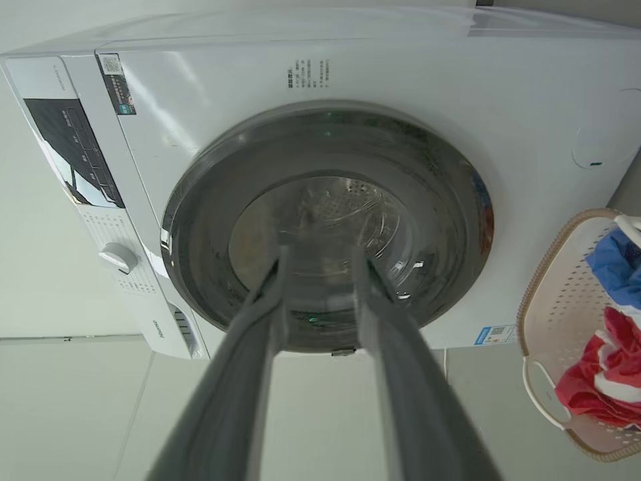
> Which of the surface at (585, 160) and the surface at (306, 374) is the camera farther from?
surface at (306, 374)
> Which of the surface at (73, 433) and the surface at (63, 145) is the camera farther from?
surface at (73, 433)
> Estimate the distance between the camera and the surface at (621, 289). In cm, please. Digits only.
36.9
> Estimate how far from the lens the surface at (358, 41) is. In cm, please. Digits only.
34.4
